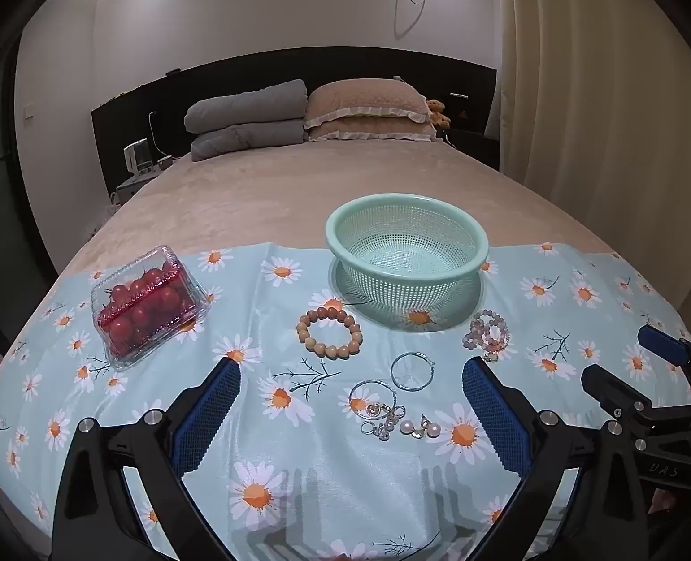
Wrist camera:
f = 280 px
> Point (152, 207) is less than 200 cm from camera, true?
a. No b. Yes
b
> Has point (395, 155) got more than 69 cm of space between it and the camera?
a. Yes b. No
a
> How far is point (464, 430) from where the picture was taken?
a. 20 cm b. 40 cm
a
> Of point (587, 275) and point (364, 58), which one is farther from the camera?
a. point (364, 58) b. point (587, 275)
a
